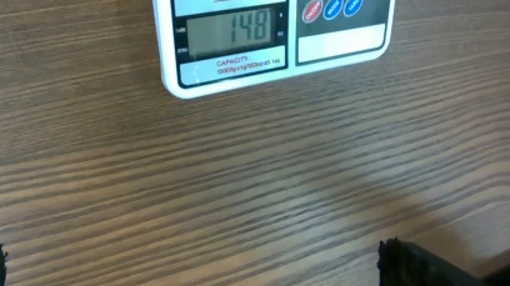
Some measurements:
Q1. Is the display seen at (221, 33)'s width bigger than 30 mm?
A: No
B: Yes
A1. A

